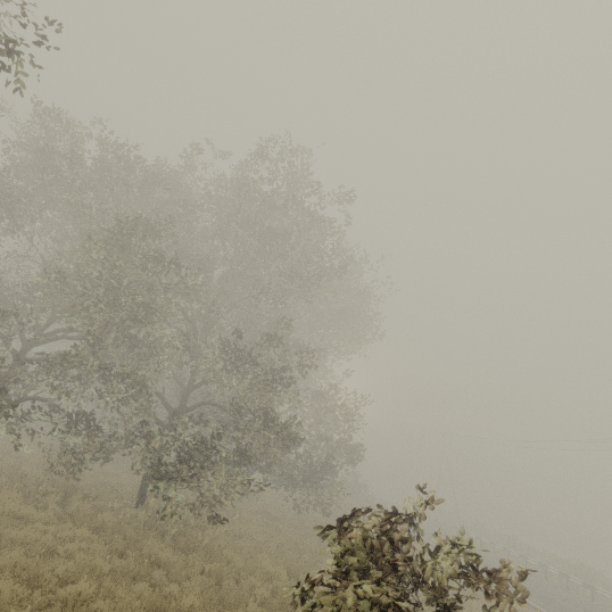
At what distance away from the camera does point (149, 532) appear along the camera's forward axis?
12.5 m

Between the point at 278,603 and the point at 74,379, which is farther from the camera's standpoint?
the point at 74,379

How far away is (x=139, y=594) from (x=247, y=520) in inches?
367

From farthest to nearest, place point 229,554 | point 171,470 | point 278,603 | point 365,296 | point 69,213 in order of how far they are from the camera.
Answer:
point 365,296, point 69,213, point 171,470, point 229,554, point 278,603

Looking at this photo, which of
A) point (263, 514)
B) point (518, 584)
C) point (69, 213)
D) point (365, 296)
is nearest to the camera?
point (518, 584)

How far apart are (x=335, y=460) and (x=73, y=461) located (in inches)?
574

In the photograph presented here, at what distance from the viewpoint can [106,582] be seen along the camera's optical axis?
7.96m

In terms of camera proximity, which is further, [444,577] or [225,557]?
[225,557]

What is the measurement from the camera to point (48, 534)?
383 inches

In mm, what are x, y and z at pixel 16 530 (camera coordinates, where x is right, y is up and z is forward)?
(-7069, -5473, 9061)

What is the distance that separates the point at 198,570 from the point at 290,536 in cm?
792

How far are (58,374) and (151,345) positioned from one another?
3.10m

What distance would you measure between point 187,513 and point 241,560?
16.6 ft

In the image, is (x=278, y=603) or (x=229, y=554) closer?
(x=278, y=603)

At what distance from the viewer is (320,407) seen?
23.2m

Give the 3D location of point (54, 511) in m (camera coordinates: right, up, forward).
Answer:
(-8.17, -6.64, 12.01)

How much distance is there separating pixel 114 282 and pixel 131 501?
896 cm

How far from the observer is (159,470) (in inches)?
466

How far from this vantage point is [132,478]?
65.7 feet

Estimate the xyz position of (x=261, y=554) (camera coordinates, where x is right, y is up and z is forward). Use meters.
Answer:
(-1.58, -8.73, 13.05)

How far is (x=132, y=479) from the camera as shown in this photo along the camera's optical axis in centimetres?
1984

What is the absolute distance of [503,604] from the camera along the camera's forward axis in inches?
201
